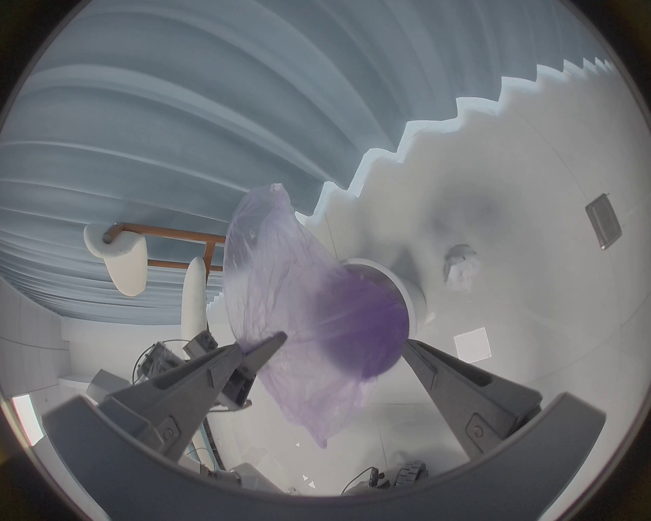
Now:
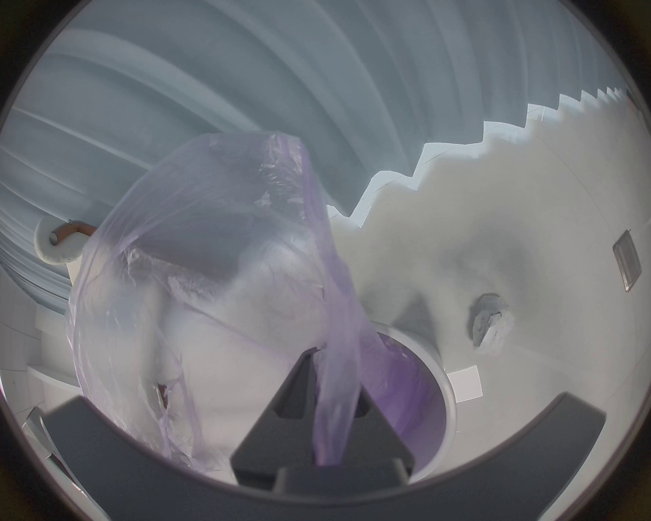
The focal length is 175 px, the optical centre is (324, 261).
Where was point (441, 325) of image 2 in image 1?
[423, 271]
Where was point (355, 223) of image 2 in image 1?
[353, 194]
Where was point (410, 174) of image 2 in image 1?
[394, 150]
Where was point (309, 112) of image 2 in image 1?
[305, 111]
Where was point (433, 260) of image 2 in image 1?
[415, 220]
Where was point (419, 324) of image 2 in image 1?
[406, 271]
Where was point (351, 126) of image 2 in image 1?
[340, 117]
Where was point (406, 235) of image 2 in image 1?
[393, 201]
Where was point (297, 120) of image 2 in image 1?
[296, 119]
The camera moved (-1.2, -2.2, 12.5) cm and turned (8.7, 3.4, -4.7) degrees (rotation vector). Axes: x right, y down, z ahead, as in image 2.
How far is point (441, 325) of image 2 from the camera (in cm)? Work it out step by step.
Same point in image 1: (423, 271)
Lens distortion: too large to triangulate
Estimated depth ≈ 32.0 cm
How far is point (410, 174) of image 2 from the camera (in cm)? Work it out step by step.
Same point in image 1: (394, 150)
Lens distortion: too large to triangulate
Estimated depth ≈ 41.6 cm
